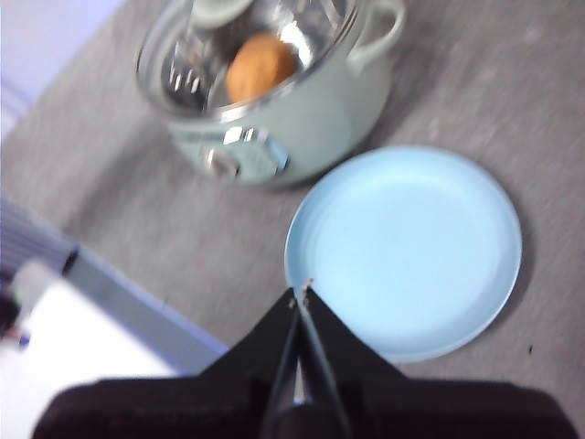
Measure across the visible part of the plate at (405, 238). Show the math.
Actual span ≈ 19.6 cm
Opposite edges: (322, 179), (498, 312)
Span in pixels = sqrt((498 - 322)^2 + (312 - 179)^2) = 221 px
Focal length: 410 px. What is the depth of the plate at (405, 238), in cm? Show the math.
Depth = focal length * actual span / span in pixels = 410 * 19.6 / 221 = 36.4 cm
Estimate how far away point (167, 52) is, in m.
0.448
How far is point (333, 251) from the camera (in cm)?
39.7
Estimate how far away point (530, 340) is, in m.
0.308
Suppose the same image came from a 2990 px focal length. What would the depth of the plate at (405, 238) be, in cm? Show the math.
Depth = focal length * actual span / span in pixels = 2990 * 19.6 / 221 = 265.2 cm
